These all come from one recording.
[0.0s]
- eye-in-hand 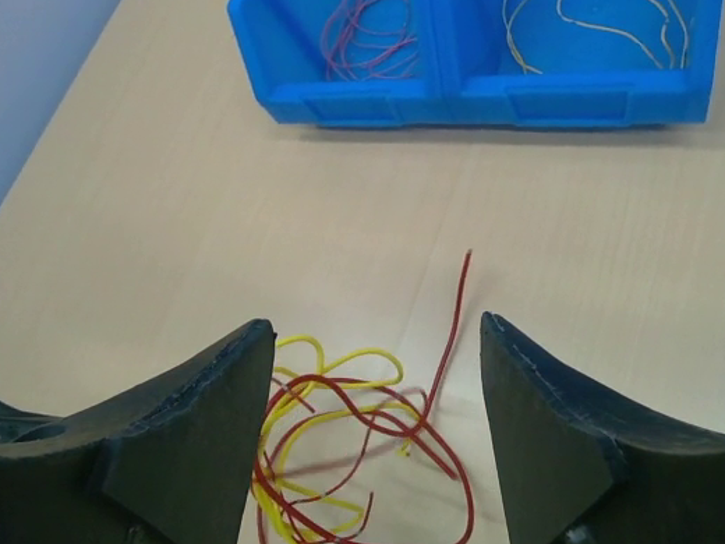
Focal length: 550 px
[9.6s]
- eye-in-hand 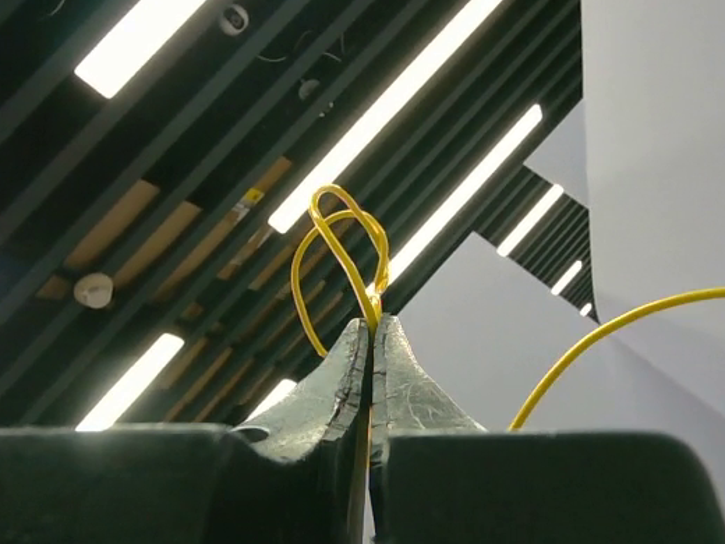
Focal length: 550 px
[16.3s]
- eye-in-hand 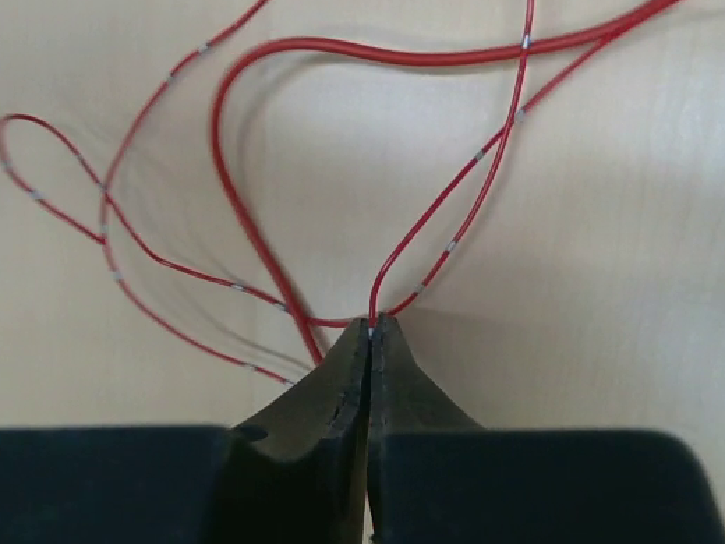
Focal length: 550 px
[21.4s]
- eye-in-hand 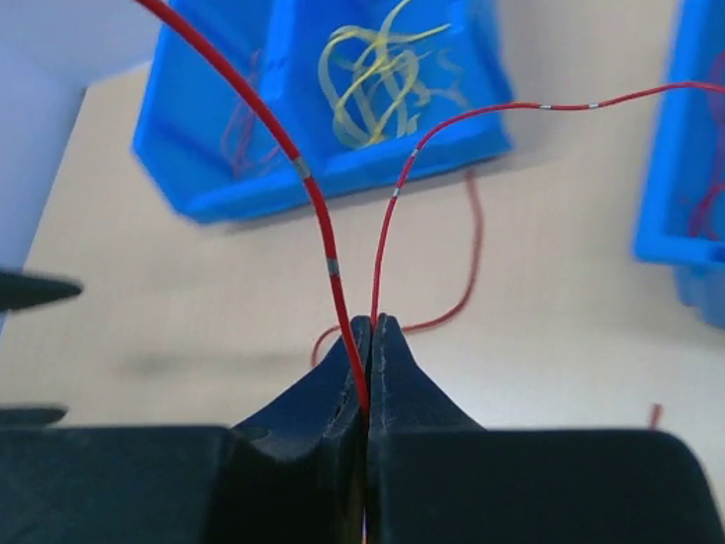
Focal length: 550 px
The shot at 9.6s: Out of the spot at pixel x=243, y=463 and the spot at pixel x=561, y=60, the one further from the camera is the spot at pixel x=561, y=60.
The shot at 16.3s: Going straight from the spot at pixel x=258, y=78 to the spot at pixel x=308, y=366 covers 0.087 metres.
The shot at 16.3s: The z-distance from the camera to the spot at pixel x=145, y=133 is 0.175 metres.
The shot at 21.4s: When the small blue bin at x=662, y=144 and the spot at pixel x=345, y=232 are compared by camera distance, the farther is the spot at pixel x=345, y=232.
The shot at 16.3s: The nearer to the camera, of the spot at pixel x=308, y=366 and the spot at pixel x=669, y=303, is the spot at pixel x=669, y=303.
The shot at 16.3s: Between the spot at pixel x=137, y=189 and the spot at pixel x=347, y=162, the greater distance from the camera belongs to the spot at pixel x=137, y=189.
